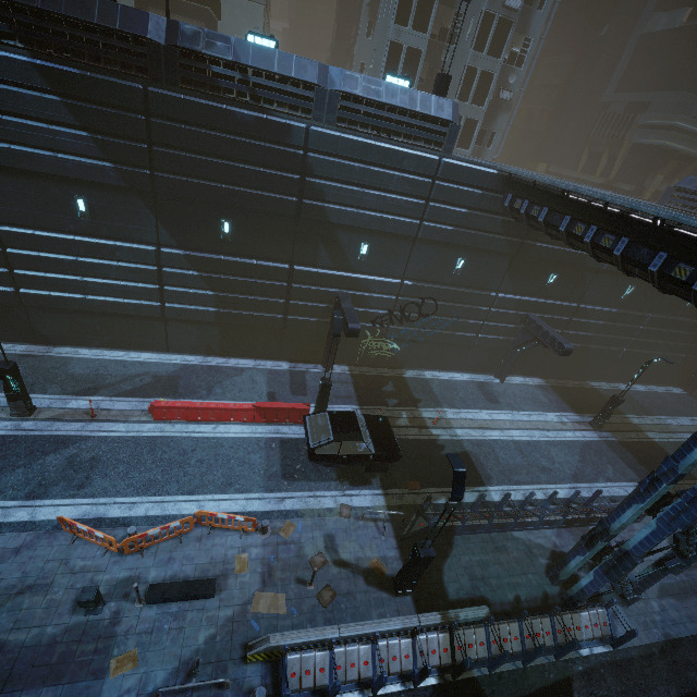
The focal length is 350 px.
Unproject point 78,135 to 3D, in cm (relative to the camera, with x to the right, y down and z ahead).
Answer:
(-1007, -795, 1302)

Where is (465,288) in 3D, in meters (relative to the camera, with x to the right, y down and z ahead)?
(6.73, -3.48, 20.05)

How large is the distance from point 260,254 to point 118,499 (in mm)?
11534

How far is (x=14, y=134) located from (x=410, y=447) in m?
20.2

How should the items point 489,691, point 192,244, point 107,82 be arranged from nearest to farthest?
point 489,691 → point 107,82 → point 192,244

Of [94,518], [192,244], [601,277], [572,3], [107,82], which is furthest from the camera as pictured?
[572,3]

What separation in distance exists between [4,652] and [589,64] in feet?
187

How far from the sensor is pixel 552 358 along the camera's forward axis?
24.5 meters

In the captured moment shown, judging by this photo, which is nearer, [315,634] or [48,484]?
[315,634]

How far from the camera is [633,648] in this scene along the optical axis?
11.7 metres

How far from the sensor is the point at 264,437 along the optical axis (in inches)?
616

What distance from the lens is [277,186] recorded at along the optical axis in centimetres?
1514

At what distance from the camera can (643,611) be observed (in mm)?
12664

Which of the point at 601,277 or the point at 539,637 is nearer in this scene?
the point at 539,637

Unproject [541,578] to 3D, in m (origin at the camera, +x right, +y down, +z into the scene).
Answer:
(7.15, 8.52, 12.89)

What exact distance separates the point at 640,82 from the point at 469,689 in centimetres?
5011

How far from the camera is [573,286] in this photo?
21250 mm

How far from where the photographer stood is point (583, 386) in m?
25.7

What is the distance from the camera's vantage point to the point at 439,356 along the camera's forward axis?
22.6m

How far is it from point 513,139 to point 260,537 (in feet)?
180

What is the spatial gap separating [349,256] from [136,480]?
13.3 metres

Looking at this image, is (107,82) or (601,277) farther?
(601,277)

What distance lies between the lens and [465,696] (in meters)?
10.0
